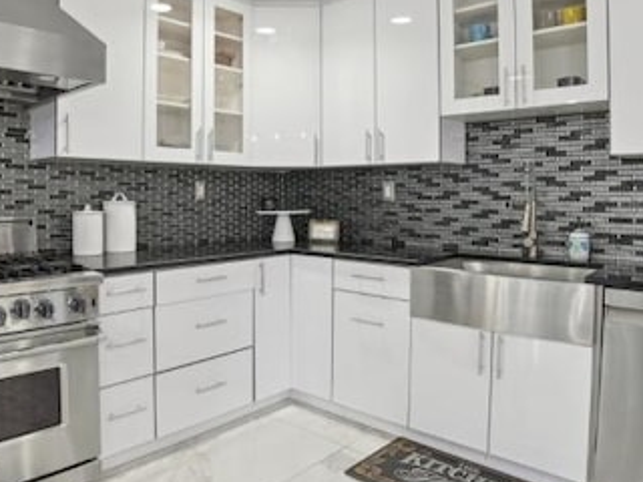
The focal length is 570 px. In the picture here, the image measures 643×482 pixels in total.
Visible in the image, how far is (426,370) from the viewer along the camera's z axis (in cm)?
281

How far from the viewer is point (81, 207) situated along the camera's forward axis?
9.39 feet

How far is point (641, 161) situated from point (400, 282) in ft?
4.02

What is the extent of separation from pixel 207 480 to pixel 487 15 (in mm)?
2592

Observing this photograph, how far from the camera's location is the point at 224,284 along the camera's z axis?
2.88 m

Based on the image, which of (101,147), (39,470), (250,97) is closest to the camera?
(39,470)

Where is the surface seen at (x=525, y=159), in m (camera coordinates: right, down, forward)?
(1.05, -0.44, 3.08)

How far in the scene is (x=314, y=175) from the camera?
13.0 ft

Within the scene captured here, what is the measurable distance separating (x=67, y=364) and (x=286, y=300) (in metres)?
1.34

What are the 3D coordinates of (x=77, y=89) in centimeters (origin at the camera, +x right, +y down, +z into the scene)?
(-108, -67, 236)

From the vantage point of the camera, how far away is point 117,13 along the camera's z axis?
2600 millimetres

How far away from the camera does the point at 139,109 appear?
2.74 metres

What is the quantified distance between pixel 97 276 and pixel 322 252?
130 centimetres

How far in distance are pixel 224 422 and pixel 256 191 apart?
1553mm

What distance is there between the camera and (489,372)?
103 inches

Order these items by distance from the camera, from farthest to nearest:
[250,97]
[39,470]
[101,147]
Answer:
1. [250,97]
2. [101,147]
3. [39,470]

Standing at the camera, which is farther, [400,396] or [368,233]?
[368,233]

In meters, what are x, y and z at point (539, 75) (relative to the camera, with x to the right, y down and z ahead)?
(1.02, -0.80, 2.77)

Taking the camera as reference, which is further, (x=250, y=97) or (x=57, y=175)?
(x=250, y=97)

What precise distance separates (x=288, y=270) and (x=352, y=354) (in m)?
0.58

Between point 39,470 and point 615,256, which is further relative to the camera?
point 615,256

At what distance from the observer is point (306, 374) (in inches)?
128

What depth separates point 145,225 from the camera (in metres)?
3.18
